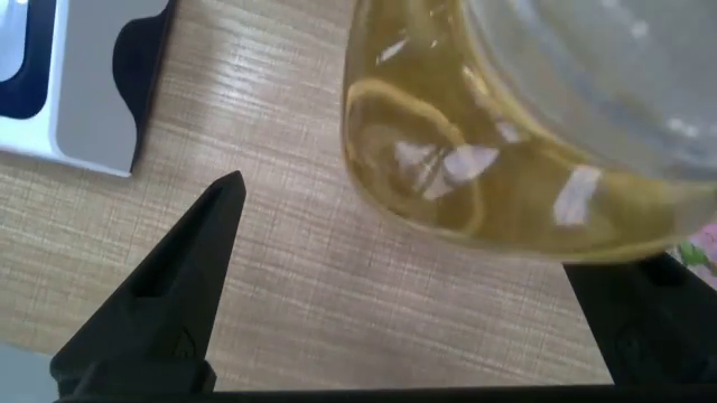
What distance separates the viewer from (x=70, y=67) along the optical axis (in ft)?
0.424

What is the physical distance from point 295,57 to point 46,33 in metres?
0.101

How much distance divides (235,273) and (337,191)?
0.221ft

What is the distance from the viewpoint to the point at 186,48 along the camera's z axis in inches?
7.50

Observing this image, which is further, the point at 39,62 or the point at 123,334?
the point at 39,62

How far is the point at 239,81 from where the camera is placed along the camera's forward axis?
0.625 feet

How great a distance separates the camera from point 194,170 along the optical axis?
189 mm

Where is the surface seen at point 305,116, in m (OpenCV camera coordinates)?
(-0.026, -0.043, 0.189)

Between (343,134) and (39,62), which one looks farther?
(343,134)

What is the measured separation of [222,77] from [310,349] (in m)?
0.149

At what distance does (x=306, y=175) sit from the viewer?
0.188 m

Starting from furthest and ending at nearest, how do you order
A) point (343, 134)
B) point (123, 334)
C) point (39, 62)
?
point (343, 134) > point (39, 62) > point (123, 334)

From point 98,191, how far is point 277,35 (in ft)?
0.410

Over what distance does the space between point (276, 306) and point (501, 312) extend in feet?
0.377

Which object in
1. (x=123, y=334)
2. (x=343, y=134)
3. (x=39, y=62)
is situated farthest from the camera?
(x=343, y=134)

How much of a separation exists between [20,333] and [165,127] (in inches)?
5.18

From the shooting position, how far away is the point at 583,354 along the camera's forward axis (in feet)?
0.599

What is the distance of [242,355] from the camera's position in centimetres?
18.6

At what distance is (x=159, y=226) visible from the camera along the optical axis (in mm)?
188

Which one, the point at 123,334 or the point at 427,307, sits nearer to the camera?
the point at 123,334

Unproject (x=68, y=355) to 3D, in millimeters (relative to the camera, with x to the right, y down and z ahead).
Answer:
(-49, 27, 61)

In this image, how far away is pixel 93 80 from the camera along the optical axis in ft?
0.456

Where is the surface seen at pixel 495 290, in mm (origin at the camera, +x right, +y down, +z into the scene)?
(71, 46, 184)
